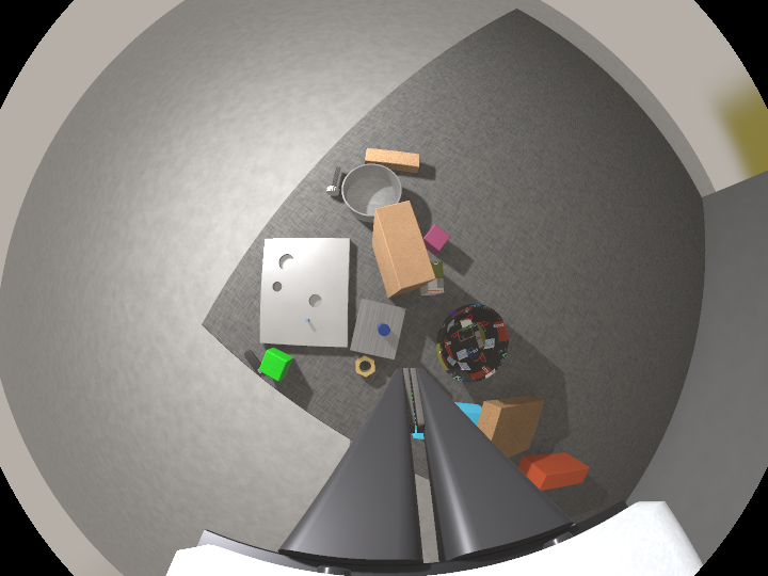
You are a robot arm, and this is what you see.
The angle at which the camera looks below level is 83°.
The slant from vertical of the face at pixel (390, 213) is 90°.
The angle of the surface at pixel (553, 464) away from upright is 0°.
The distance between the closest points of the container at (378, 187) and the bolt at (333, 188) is 0.9 cm.
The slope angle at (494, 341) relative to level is 60°.
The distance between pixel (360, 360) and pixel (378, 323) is 5.6 cm.
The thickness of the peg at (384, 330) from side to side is 1.4 cm.
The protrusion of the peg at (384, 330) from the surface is 4.0 cm.
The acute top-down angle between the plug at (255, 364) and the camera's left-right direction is 51°.
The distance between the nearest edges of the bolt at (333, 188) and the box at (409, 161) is 3.7 cm.
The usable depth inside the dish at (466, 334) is 3.2 cm.
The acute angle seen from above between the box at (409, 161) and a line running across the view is 5°.
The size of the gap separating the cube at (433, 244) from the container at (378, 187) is 5.7 cm.
